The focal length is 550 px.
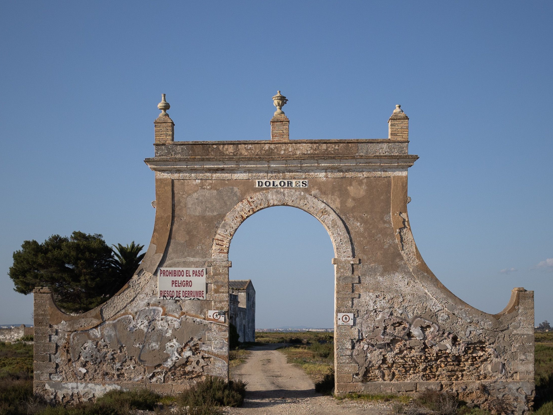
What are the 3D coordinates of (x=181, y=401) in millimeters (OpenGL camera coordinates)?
(-1901, -3877, -11100)

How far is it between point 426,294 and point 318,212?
2.96 meters

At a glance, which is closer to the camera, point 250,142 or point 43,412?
point 43,412

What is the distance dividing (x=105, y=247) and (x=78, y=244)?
1.12 metres

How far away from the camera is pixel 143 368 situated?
12.0 metres

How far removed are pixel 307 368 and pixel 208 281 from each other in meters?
9.35

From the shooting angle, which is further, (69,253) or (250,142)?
(69,253)

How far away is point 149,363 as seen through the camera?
1196 centimetres

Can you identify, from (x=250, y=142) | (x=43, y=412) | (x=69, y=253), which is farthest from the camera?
(x=69, y=253)

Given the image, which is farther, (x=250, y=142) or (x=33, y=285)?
(x=33, y=285)

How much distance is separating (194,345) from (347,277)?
3.63 m

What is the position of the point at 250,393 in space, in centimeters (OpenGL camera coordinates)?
(-64, -454, -1350)

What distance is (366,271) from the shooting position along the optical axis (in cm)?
1215

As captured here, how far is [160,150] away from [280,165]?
2.73 m

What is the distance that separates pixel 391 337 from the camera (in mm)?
11894

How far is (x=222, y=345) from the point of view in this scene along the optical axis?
12.0m

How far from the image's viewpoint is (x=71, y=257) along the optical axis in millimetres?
23730

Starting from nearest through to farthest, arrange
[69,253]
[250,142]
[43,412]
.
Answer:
1. [43,412]
2. [250,142]
3. [69,253]

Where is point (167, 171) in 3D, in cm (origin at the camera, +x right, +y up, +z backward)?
(-246, 81, -1256)

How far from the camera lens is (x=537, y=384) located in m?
13.9

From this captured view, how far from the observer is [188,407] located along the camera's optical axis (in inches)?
427

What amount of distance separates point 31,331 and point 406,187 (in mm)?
26044

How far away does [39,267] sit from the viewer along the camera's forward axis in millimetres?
24884
